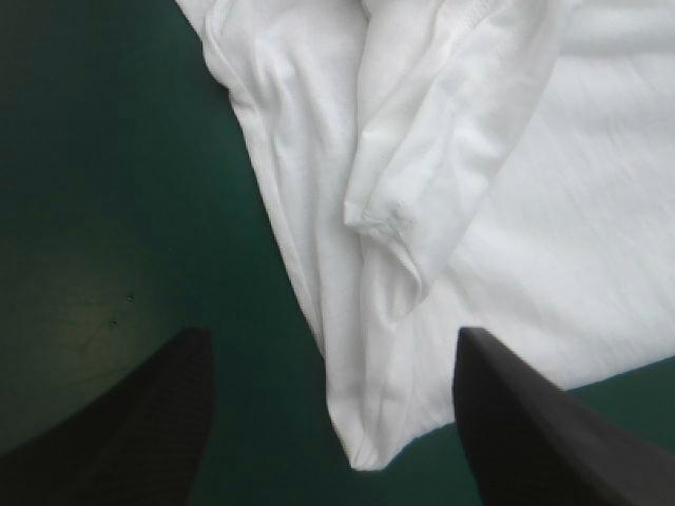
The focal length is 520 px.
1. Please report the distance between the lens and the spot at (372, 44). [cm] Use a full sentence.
The camera sees the spot at (372, 44) at a depth of 21 centimetres.
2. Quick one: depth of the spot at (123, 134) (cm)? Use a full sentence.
The depth of the spot at (123, 134) is 22 centimetres.
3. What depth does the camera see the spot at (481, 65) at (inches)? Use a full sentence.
The z-distance from the camera to the spot at (481, 65) is 8 inches.
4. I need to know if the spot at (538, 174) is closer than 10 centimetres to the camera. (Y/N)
N.
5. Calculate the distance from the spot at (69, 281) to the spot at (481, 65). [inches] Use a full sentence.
distance from the spot at (69, 281) to the spot at (481, 65) is roughly 8 inches
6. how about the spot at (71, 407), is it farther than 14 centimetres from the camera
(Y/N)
Y.
